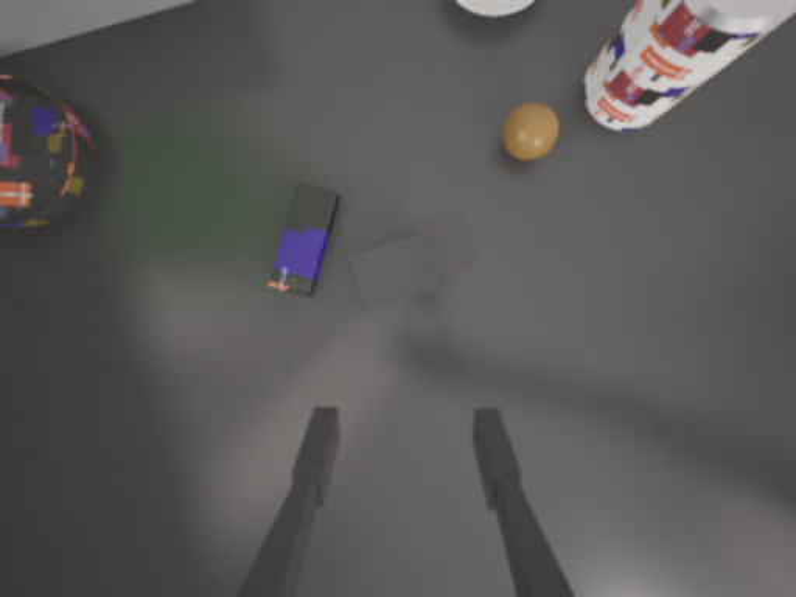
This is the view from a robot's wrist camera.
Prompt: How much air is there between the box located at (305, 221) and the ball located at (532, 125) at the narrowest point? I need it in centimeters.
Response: 13.8 cm

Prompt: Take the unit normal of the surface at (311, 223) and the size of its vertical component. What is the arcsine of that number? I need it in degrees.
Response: 90 degrees

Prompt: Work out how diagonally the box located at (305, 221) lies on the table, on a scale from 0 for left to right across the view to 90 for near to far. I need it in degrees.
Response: 74 degrees

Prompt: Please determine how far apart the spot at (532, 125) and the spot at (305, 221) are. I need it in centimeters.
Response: 18.7 cm

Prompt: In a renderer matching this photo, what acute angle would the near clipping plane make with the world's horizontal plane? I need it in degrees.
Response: 4 degrees

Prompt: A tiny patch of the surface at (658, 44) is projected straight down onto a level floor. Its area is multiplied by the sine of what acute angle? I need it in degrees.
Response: 0 degrees

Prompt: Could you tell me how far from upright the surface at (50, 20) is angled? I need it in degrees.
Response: 0 degrees

